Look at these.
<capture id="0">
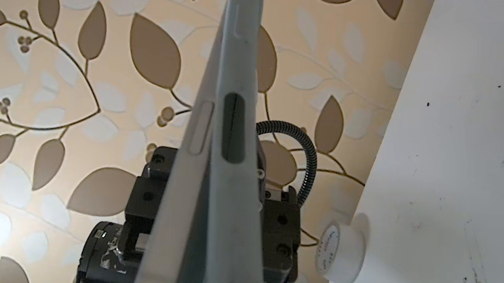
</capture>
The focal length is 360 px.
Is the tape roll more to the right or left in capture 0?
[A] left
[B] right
[B] right
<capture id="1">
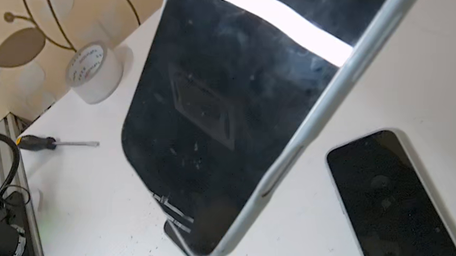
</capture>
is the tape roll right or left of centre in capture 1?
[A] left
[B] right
[A] left
